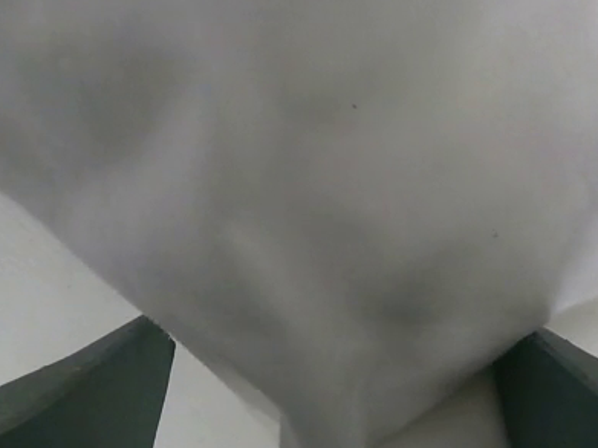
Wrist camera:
deeper of the spot at pixel (222, 80) and the spot at pixel (34, 282)	the spot at pixel (34, 282)
depth of the spot at pixel (268, 37)	4.2 inches
closest between the spot at pixel (222, 390) and the spot at pixel (346, 421)	the spot at pixel (346, 421)
the spot at pixel (551, 419) depth	4.0 inches
viewer distance to the spot at pixel (315, 153)	4.3 inches
real distance the spot at pixel (222, 80) to the spot at pixel (222, 390)	6.1 inches
